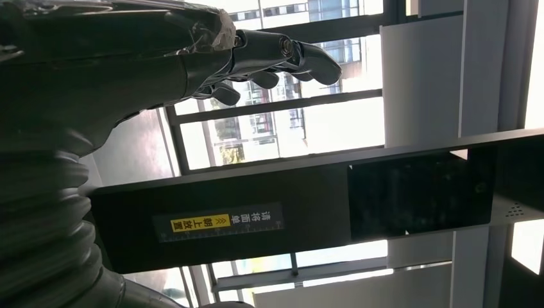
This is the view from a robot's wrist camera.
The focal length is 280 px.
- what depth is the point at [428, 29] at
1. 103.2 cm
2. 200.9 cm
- 2
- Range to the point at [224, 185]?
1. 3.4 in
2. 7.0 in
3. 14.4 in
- 3
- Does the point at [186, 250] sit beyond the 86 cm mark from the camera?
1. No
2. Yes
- 1
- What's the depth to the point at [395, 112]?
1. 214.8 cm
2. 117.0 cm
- 1
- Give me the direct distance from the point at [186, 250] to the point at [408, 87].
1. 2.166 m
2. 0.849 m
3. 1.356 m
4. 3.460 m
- 1
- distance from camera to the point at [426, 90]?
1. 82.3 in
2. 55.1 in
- 1
